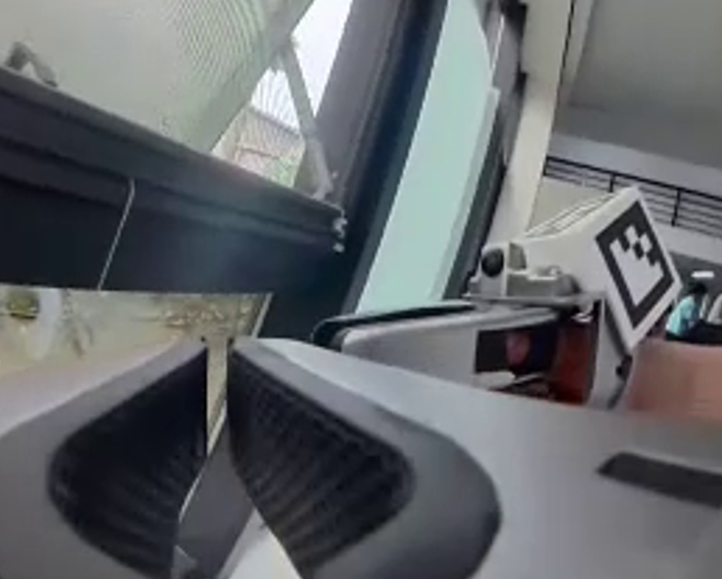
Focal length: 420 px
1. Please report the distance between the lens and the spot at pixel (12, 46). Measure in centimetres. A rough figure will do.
I'd say 33 cm.
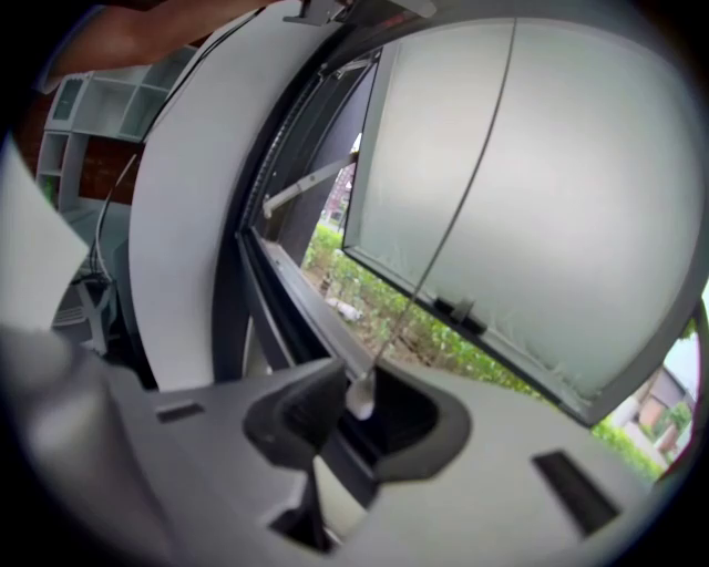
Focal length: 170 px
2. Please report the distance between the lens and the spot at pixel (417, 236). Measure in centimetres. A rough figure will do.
I'd say 38 cm.
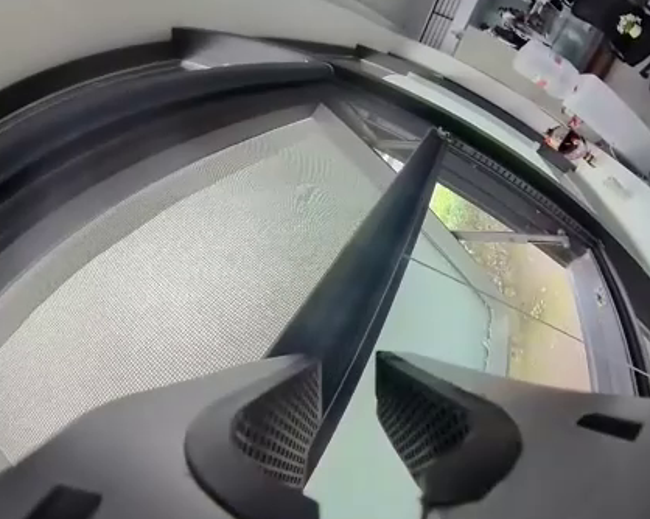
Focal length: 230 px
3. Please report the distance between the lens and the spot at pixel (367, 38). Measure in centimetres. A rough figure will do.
I'd say 171 cm.
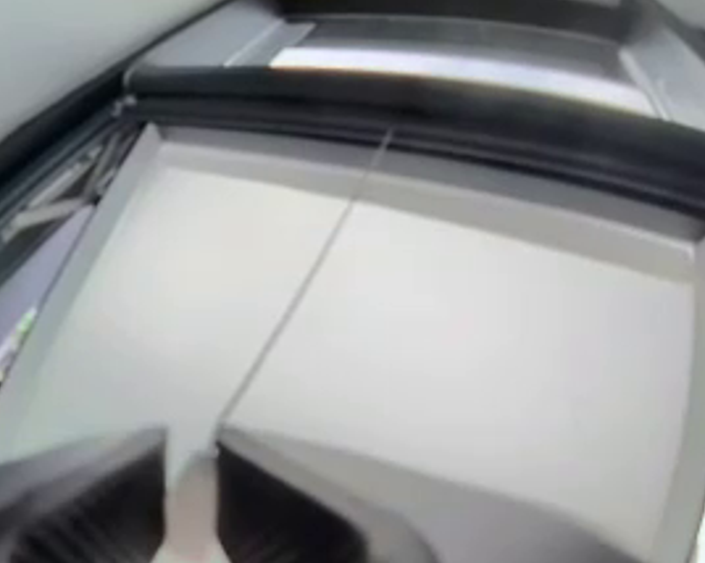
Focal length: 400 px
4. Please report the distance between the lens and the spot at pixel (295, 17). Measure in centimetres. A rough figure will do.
I'd say 100 cm.
